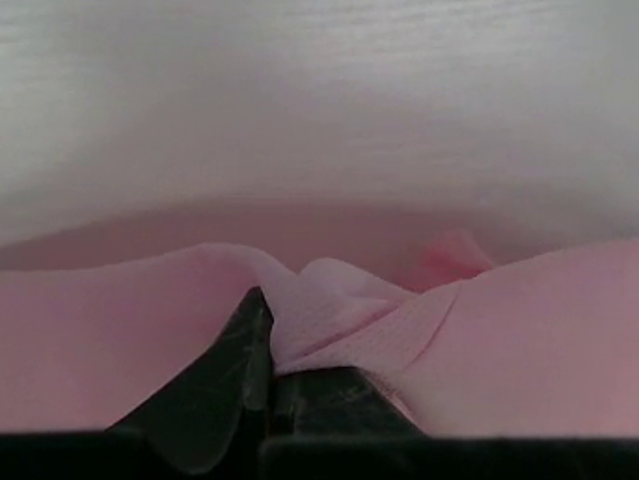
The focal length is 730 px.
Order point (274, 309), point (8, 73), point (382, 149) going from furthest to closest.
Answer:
point (382, 149)
point (8, 73)
point (274, 309)

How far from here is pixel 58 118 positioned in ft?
0.817

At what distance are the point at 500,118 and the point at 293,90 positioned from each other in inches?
3.37

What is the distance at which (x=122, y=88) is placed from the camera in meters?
0.252

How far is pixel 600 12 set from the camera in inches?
11.47

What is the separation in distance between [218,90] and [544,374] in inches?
5.98

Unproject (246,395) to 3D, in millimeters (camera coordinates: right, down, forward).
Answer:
(-9, 19, 91)

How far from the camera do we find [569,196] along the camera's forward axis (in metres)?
0.308

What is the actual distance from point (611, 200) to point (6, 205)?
243 millimetres

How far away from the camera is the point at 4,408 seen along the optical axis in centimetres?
25.5

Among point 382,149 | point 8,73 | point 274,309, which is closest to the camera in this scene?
point 274,309

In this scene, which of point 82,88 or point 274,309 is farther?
point 82,88

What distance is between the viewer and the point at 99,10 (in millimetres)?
244

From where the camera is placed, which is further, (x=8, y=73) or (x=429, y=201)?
(x=429, y=201)

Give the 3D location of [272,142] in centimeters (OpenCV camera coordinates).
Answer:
(-1.7, -3.6, 27.0)

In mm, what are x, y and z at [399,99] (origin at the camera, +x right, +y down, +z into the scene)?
(31, -54, 278)

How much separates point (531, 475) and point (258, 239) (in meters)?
0.247

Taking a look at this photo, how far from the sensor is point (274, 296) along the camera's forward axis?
139 millimetres

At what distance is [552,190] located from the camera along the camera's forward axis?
30.5cm

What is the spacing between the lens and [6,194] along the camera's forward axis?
9.87 inches

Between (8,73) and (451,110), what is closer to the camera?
(8,73)

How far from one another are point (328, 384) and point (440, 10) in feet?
0.700

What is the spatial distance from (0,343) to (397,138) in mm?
163
